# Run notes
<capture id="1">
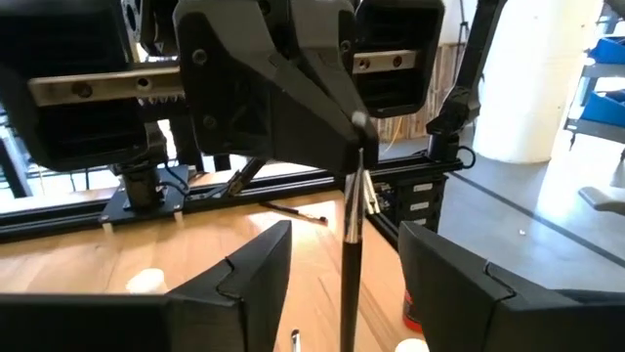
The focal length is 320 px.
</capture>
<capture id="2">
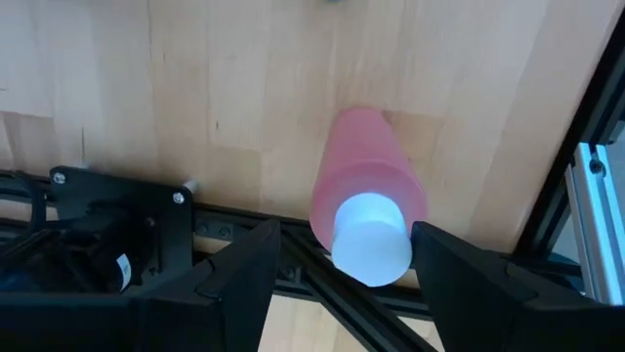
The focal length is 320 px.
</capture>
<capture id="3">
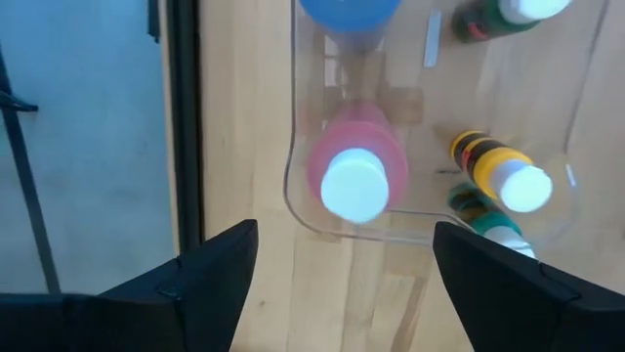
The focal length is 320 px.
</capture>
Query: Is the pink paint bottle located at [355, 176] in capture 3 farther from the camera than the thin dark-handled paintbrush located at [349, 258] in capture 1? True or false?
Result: True
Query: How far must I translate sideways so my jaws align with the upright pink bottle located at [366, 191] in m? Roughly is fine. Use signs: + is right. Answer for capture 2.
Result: +0.01
